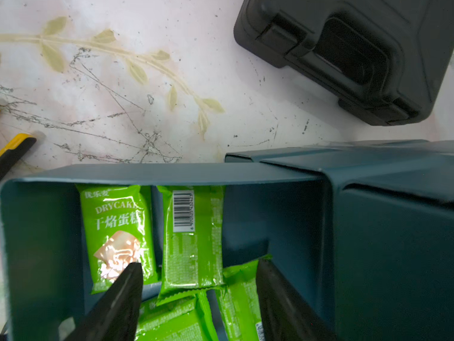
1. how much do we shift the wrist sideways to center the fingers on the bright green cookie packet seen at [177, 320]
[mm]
15 millimeters left.
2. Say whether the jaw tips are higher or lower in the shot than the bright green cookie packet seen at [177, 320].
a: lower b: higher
b
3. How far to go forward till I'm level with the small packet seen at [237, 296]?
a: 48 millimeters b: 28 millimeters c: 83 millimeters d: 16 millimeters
b
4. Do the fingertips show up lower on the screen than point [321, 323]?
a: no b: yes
a
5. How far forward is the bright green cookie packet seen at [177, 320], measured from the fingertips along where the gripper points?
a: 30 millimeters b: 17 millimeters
b
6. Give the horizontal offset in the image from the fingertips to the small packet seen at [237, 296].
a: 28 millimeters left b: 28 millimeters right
b
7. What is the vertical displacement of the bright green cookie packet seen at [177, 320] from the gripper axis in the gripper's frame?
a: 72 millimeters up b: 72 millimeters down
b
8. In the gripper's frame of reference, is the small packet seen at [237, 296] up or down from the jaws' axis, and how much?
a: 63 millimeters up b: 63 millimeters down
b
